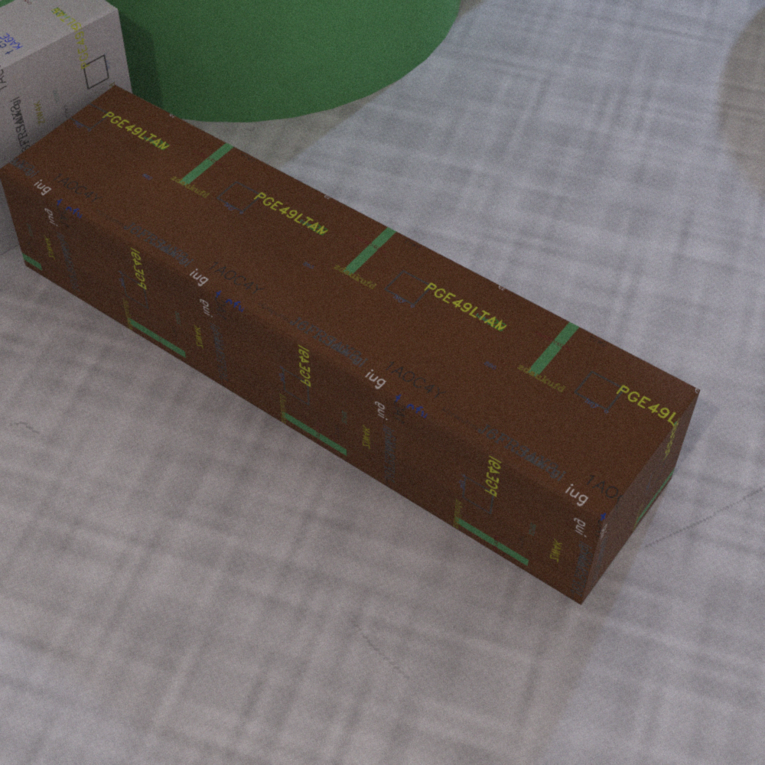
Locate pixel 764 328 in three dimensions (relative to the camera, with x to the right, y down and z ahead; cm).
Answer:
(11.3, -1.6, 38.3)

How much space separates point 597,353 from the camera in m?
0.323

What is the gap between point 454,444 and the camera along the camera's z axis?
0.311 metres

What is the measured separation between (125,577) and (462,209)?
0.162 metres

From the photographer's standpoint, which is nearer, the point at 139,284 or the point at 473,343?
the point at 473,343

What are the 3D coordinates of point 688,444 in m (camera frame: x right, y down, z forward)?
(0.084, 0.017, 0.356)

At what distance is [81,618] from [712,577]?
15.9 cm

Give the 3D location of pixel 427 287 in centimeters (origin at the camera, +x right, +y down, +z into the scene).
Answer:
(1.2, -2.5, 33.7)

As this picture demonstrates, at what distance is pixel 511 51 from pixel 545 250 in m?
0.100

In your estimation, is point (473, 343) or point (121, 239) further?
point (121, 239)

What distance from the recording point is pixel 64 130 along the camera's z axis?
37.4 centimetres

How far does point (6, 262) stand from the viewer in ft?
1.299

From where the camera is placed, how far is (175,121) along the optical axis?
1.236 feet

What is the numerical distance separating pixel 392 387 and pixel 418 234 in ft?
0.334

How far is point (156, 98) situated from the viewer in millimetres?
434

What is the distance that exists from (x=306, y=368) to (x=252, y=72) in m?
0.135

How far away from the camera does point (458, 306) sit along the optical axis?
1.092 feet

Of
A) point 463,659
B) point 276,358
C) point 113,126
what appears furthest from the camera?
point 113,126

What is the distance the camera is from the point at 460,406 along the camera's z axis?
0.312 meters

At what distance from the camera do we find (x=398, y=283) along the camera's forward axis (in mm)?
338

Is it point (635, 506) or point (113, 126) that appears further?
point (113, 126)

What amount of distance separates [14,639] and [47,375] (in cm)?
8.3

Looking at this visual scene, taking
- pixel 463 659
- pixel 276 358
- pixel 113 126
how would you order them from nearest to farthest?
1. pixel 463 659
2. pixel 276 358
3. pixel 113 126
